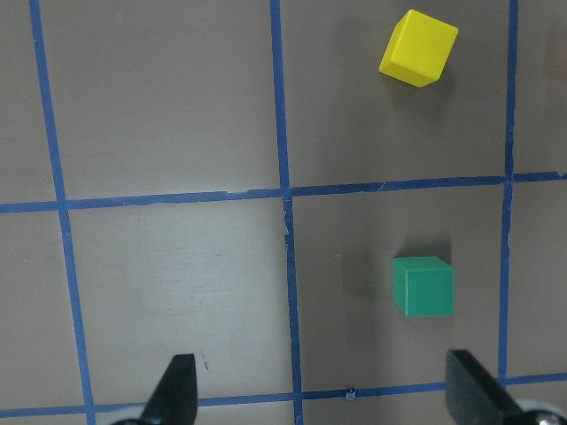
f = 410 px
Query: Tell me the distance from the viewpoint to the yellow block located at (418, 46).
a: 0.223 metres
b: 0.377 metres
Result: b
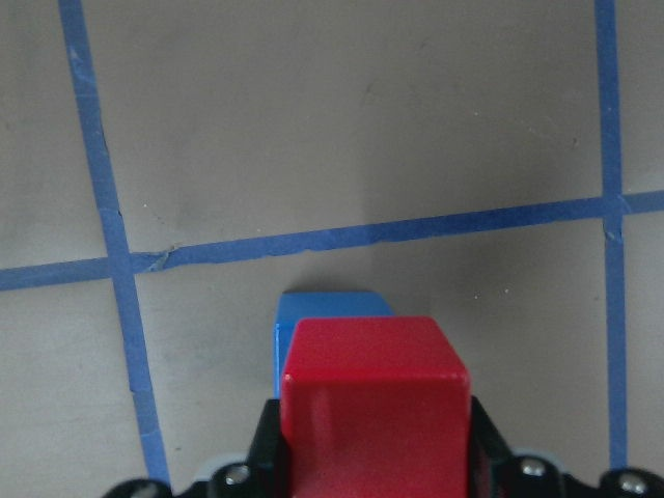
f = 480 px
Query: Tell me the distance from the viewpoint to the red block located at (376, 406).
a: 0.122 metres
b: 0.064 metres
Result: a
